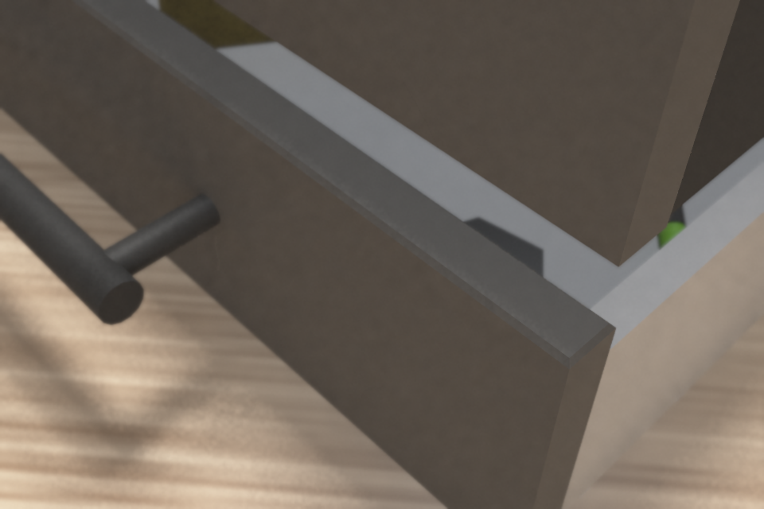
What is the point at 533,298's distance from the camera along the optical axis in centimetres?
16.0

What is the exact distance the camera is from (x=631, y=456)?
0.238m

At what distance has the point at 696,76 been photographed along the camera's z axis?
0.405 feet

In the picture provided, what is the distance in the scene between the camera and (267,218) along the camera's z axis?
0.203m

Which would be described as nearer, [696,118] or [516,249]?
[696,118]

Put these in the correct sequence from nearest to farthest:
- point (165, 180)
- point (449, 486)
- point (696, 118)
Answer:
point (696, 118)
point (449, 486)
point (165, 180)

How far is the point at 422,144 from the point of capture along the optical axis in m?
0.291

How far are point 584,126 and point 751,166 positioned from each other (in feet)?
0.571

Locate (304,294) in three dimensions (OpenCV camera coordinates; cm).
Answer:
(-1.6, 0.8, 20.8)

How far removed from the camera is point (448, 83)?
14.9 cm

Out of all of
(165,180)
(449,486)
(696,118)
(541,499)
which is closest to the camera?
(696,118)

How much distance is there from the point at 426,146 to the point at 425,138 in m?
0.130

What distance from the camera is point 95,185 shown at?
0.892ft

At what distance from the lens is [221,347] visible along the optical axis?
0.258 metres

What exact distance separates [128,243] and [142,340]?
5.6cm

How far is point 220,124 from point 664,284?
91 millimetres

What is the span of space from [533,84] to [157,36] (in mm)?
103

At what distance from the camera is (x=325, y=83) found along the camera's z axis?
31.1cm

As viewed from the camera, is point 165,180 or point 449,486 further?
point 165,180

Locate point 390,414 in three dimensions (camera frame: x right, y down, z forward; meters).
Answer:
(0.002, 0.034, 0.207)

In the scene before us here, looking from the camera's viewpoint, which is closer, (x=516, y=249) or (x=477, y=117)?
(x=477, y=117)

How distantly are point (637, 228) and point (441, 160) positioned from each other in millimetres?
150

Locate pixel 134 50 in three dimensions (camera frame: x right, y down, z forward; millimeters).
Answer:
(-52, -43, 209)
